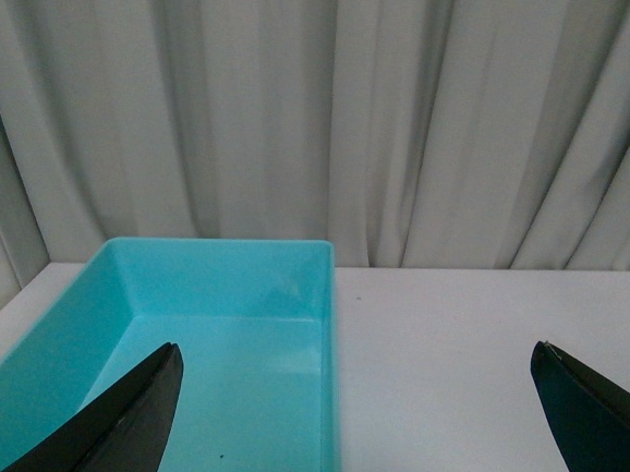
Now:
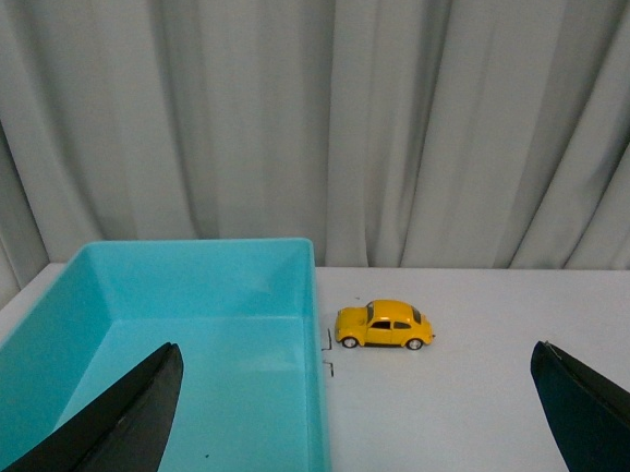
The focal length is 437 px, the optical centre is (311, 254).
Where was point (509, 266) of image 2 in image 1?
[510, 267]
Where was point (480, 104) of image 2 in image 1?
[482, 104]
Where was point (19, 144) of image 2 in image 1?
[20, 143]
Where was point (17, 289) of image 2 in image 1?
[18, 288]
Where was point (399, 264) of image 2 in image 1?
[400, 264]
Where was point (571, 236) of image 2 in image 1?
[572, 236]
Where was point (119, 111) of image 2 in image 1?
[121, 110]
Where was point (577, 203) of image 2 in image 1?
[578, 204]
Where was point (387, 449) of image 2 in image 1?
[389, 449]
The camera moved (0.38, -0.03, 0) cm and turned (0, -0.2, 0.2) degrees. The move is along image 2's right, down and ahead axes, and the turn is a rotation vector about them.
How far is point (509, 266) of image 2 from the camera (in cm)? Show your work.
Same point in image 1: (510, 267)
Lens distortion: small
With the camera's turn undone = (510, 267) rotated by (0, 0.2, -0.2) degrees = (512, 266)
Disparity in x = 512 - 509 = 3 px, too small to triangulate
Depth by eye ≈ 60.8 cm
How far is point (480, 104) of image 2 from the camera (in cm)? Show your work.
Same point in image 1: (482, 104)
Lens distortion: small
With the camera's turn undone = (482, 104) rotated by (0, 0.2, -0.2) degrees = (483, 103)
Disparity in x = 483 - 480 = 3 px, too small to triangulate
Depth by eye ≈ 46.2 cm
